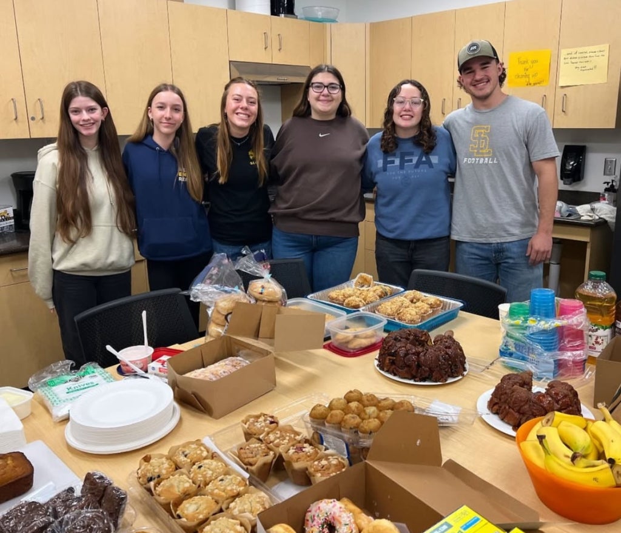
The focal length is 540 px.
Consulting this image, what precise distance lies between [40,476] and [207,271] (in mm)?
782

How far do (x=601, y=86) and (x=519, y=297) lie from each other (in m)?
1.71

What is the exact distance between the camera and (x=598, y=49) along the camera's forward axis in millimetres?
3289

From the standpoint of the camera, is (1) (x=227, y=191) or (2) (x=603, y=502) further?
(1) (x=227, y=191)

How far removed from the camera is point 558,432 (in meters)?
0.97

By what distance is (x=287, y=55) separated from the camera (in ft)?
13.4

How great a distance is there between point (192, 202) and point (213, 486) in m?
1.66

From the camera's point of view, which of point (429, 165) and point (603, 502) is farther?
point (429, 165)

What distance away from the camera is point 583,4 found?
10.8 ft

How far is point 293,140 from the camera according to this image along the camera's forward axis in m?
2.58

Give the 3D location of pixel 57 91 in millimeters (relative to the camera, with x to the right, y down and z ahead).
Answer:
(-1430, -989, 3061)

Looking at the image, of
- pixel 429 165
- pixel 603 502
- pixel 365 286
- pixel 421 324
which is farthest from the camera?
pixel 429 165

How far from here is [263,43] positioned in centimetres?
392

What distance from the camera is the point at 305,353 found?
1.66 metres

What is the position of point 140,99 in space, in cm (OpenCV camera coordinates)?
(-107, -105, 340)

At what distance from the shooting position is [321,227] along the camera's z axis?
2600 mm

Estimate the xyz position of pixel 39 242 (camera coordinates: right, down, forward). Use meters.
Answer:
(-1.10, -0.10, 2.21)

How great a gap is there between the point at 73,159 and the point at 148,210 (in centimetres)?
36

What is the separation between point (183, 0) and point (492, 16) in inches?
83.6

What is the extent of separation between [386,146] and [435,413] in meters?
1.58

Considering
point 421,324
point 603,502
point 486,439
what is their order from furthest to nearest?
point 421,324 > point 486,439 > point 603,502

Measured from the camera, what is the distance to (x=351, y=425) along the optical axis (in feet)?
3.51

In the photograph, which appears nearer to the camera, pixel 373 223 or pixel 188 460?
pixel 188 460
